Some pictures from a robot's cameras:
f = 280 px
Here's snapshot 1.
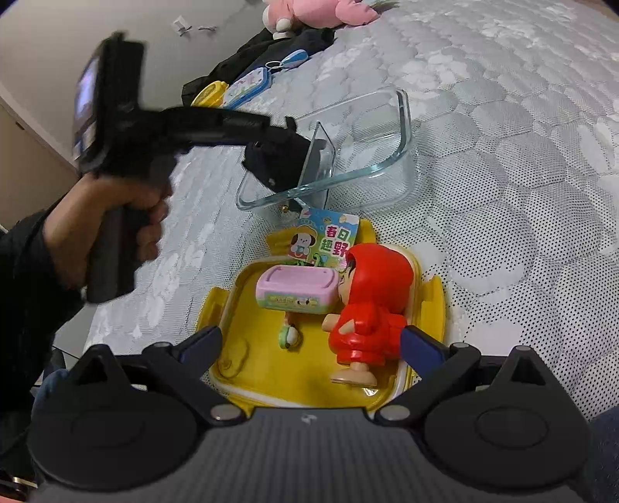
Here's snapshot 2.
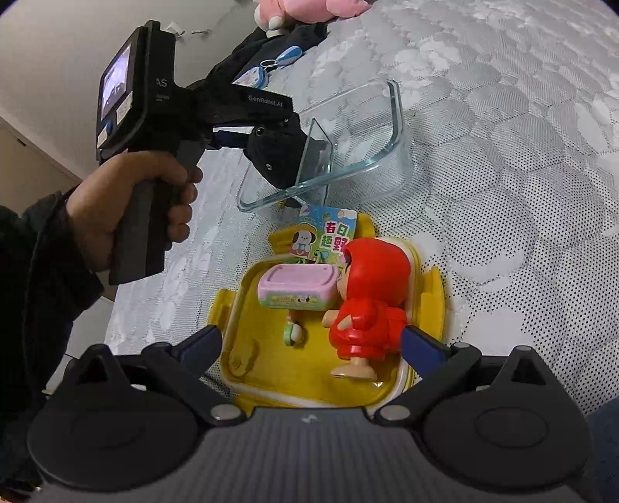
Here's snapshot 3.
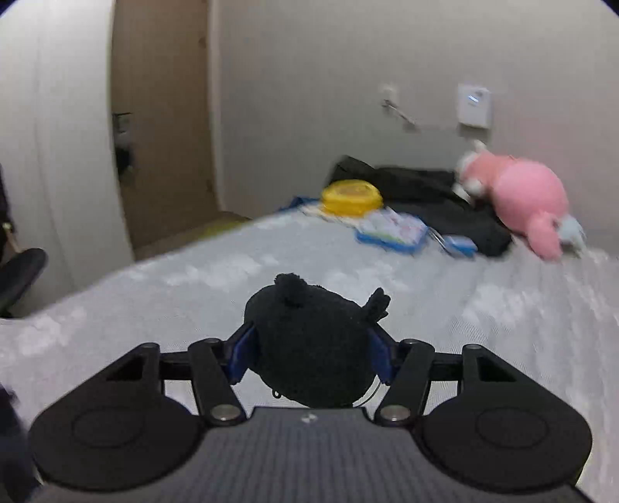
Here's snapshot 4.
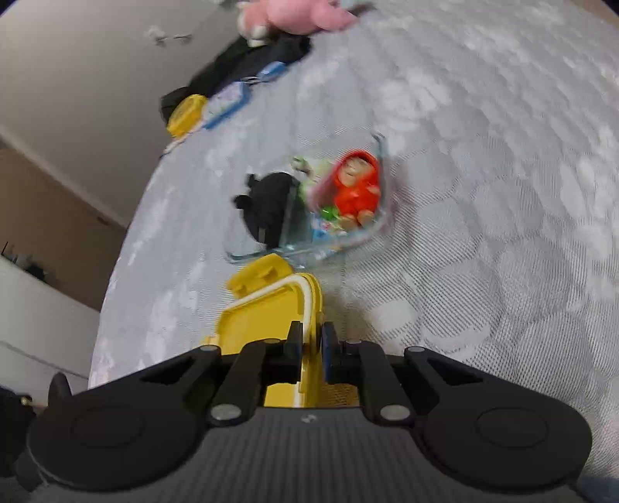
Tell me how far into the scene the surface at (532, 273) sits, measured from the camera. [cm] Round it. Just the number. 18
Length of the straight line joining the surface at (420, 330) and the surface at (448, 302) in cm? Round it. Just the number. 3
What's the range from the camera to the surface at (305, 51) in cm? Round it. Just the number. 64
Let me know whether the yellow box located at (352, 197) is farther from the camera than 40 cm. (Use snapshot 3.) Yes.
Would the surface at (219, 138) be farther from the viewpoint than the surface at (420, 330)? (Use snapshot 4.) Yes.
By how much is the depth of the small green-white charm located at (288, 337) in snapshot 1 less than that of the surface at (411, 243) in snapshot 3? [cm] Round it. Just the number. 37
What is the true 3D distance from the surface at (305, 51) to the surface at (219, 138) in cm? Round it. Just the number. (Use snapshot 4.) 35
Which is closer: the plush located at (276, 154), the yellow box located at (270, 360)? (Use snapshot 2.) yellow box
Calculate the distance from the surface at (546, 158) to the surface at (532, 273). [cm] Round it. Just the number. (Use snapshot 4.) 14
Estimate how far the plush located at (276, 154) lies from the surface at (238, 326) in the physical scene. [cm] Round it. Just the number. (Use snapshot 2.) 18
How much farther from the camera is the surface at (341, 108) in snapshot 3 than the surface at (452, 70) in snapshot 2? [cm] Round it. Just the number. 100
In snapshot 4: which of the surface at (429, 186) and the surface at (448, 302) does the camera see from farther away surface at (429, 186)
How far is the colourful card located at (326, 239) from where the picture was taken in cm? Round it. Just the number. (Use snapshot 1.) 25
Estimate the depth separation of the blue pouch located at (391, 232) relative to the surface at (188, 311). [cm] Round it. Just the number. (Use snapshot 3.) 19
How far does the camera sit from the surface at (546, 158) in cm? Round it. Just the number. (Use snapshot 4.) 21
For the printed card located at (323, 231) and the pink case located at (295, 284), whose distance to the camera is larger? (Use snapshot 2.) printed card
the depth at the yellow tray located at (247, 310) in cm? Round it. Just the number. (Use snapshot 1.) 27
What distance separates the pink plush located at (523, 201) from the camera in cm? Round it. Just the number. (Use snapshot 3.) 62
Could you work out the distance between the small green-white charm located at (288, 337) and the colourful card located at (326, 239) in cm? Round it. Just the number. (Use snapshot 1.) 9
